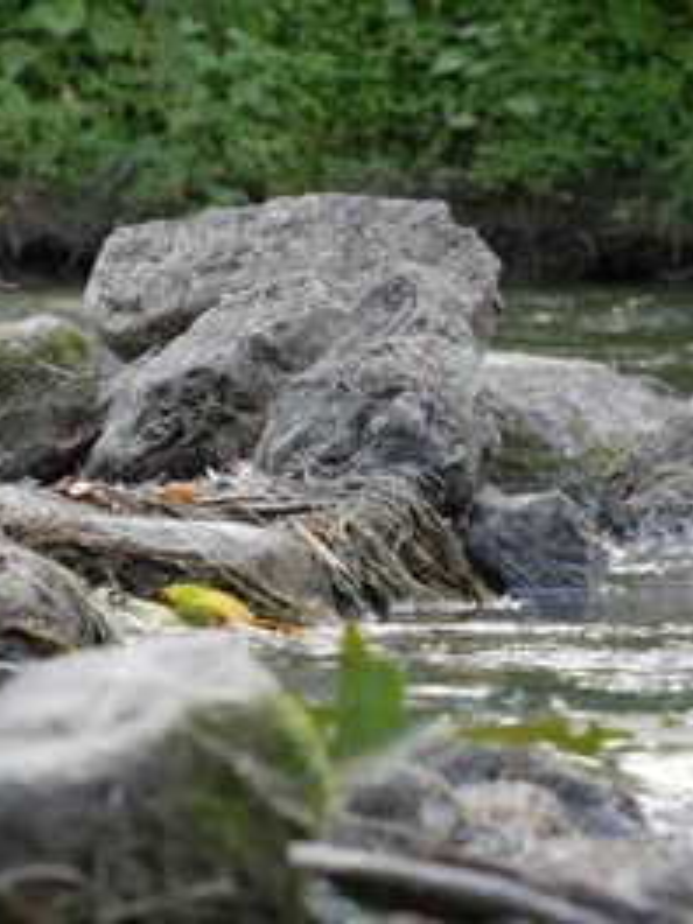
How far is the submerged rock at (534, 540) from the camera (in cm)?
988.9
